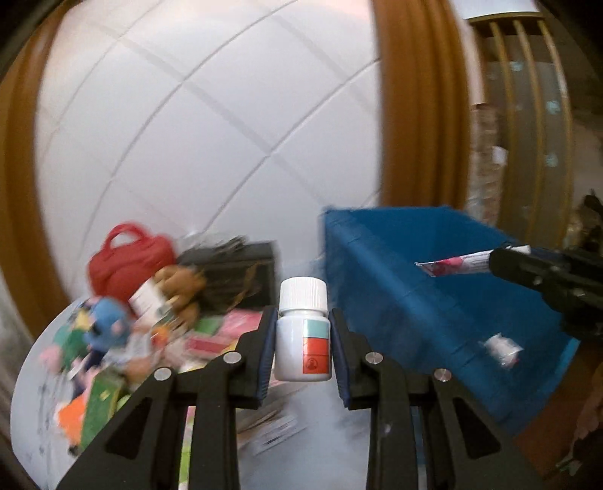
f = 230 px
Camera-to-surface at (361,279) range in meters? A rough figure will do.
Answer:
0.35 m
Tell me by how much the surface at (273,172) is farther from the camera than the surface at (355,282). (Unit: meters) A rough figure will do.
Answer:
0.38 m
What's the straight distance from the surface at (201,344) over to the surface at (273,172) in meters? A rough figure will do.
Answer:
0.59 m
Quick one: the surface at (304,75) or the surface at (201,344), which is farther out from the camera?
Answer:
The surface at (304,75)
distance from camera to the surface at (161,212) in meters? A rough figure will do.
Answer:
0.69 m
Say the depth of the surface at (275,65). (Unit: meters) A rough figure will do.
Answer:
0.60 m
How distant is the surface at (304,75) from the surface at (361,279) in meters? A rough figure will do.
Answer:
0.73 m
